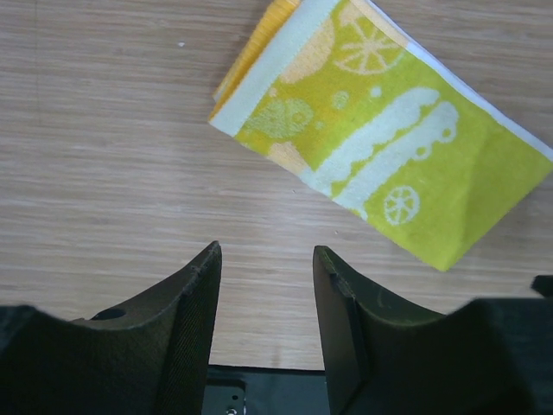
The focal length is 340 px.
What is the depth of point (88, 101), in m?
0.26
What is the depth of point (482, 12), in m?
0.24
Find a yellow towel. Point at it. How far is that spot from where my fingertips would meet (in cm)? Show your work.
Where the fingertips would meet: at (269, 251), depth ~ 14.9 cm
Yellow towel: at (329, 92), depth ~ 24.4 cm
Forward = object depth - fingertip depth = 24.4 - 14.9 = 9.5 cm
Right of the fingertips ~ 4.1 cm
Down from the fingertips ~ -10.2 cm
Distance = sqrt(forward**2 + right**2 + down**2) = sqrt(9.5**2 + 4.1**2 + (-10.2)**2) = 14.5 cm
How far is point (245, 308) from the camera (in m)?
0.32
